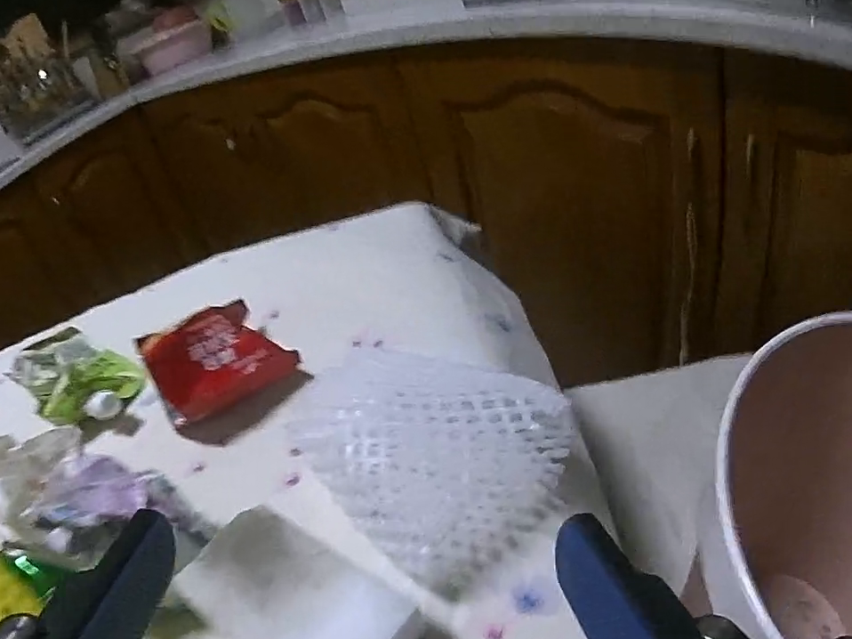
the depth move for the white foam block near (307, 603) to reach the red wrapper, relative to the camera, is farther
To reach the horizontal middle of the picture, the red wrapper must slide right.
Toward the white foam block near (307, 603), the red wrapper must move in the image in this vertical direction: down.
